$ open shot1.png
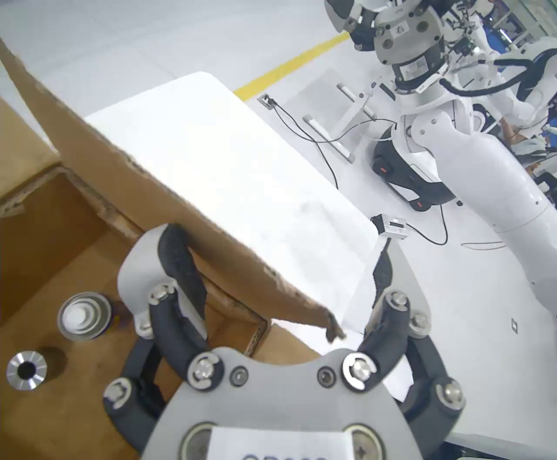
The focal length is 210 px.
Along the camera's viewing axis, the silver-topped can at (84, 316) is 17.3 cm out.
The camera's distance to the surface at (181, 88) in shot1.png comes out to 43.3 cm.
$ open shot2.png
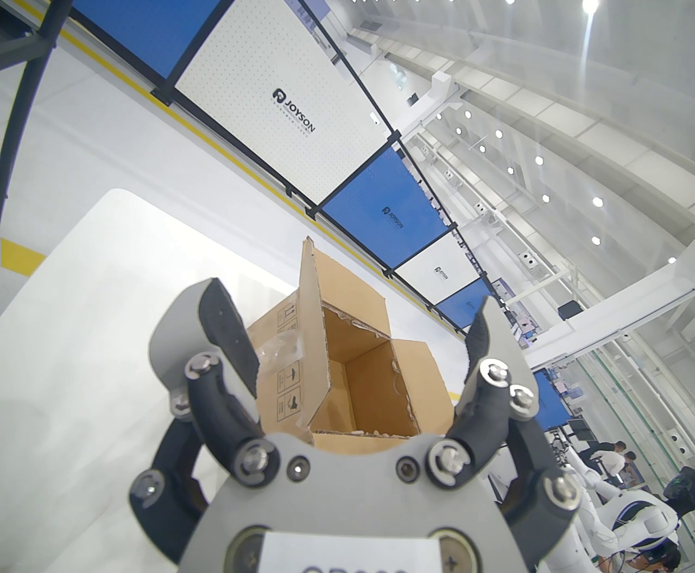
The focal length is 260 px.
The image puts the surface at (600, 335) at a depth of 471.4 cm.
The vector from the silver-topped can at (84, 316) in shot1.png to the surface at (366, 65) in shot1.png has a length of 307.0 cm.
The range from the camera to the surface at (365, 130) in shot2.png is 220.7 cm.
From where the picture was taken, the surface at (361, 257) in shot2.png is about 315.5 cm away.
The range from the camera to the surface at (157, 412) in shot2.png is 32.9 cm.
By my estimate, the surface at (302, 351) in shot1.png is 18.8 cm from the camera.
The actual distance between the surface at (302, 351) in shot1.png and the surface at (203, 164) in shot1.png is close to 35.5 cm.
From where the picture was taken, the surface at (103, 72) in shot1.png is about 100.6 cm away.
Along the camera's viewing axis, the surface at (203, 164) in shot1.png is 39.3 cm out.
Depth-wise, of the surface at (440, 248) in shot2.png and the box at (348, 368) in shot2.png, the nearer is the box at (348, 368) in shot2.png.
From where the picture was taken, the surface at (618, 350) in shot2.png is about 580.0 cm away.
